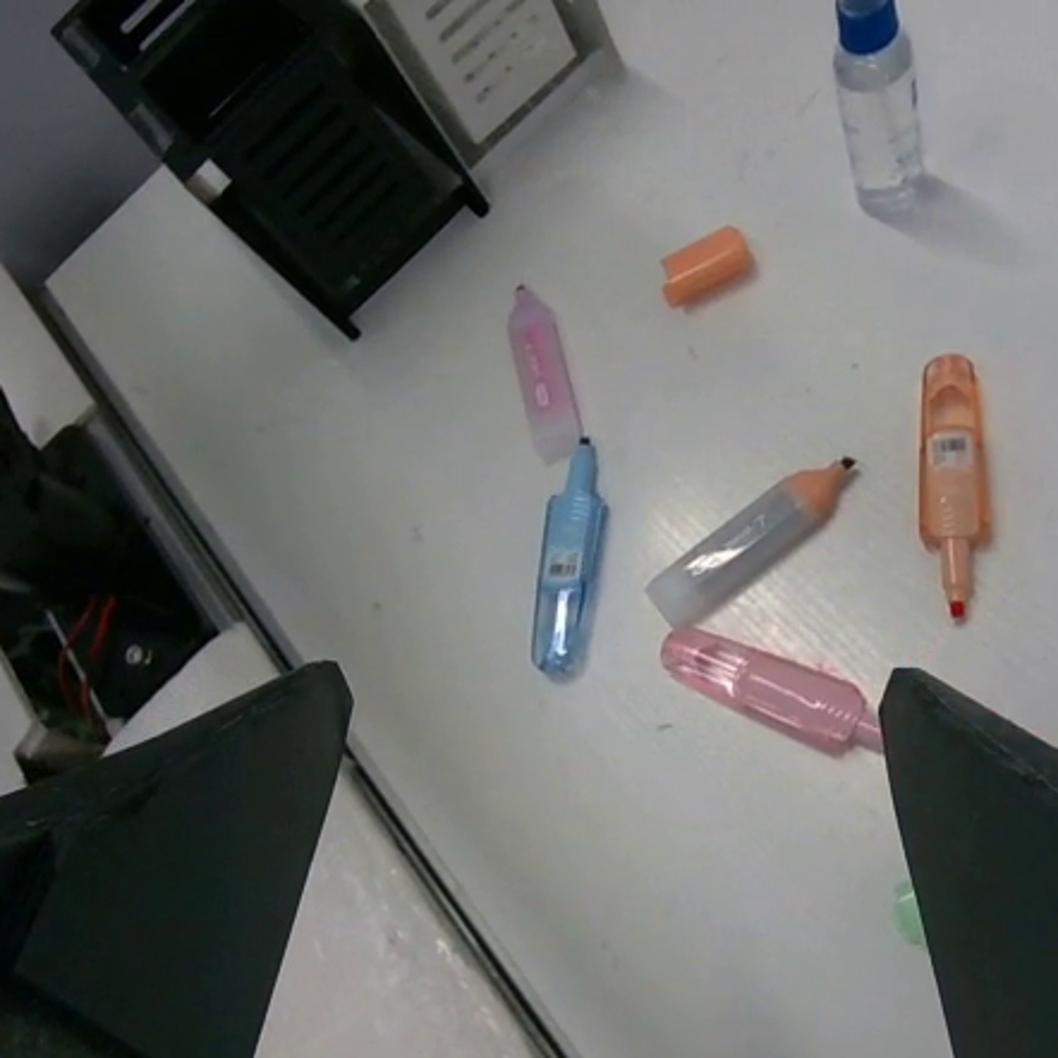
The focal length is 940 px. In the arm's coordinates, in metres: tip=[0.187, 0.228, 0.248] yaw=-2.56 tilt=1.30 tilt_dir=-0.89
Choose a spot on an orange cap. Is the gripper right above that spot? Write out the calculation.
Orange cap: at (704, 264)
Spot straight below the gripper: (840, 854)
Offset right in the image ≈ -0.039 m
Offset up in the image ≈ 0.268 m
Image right, in the arm's axes = (cos(yaw), sin(yaw)) = (cos(-2.56), sin(-2.56)) = (-0.836, -0.549)
Image up, in the arm's axes = (-sin(yaw), cos(yaw)) = (0.549, -0.836)
Move = offset right × image right + offset up × image up = -0.039 × (-0.836, -0.549) + 0.268 × (0.549, -0.836) = (0.180, -0.203) m
Target = tip + move = (0.187, 0.228) + (0.180, -0.203) = (0.367, 0.025) m
Length of the move = √(0.180² + (-0.203)²) = 0.271 m
Lined up (within 0.02 m)? 0.271 ≥ 0.02, so no
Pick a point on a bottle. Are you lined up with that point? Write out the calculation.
Bottle: at (877, 94)
Spot straight below the gripper: (840, 854)
Offset right in the image ≈ 0.049 m
Offset up in the image ≈ 0.284 m
Image right, in the arm's axes = (cos(yaw), sin(yaw)) = (cos(-2.56), sin(-2.56)) = (-0.836, -0.549)
Image up, in the arm's axes = (-sin(yaw), cos(yaw)) = (0.549, -0.836)
Move = offset right × image right + offset up × image up = 0.049 × (-0.836, -0.549) + 0.284 × (0.549, -0.836) = (0.115, -0.264) m
Target = tip + move = (0.187, 0.228) + (0.115, -0.264) = (0.302, -0.036) m
Length of the move = √(0.115² + (-0.264)²) = 0.288 m
Lined up (within 0.02 m)? 0.288 ≥ 0.02, so no
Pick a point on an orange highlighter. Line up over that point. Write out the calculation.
Orange highlighter: at (949, 467)
Spot straight below the gripper: (840, 854)
Offset right in the image ≈ 0.057 m
Offset up in the image ≈ 0.145 m
Image right, in the arm's axes = (cos(yaw), sin(yaw)) = (cos(-2.56), sin(-2.56)) = (-0.836, -0.549)
Image up, in the arm's axes = (-sin(yaw), cos(yaw)) = (0.549, -0.836)
Move = offset right × image right + offset up × image up = 0.057 × (-0.836, -0.549) + 0.145 × (0.549, -0.836) = (0.032, -0.153) m
Target = tip + move = (0.187, 0.228) + (0.032, -0.153) = (0.219, 0.075) m
Length of the move = √(0.032² + (-0.153)²) = 0.156 m
Lined up before moving (within 0.02 m)? 0.156 ≥ 0.02, so no
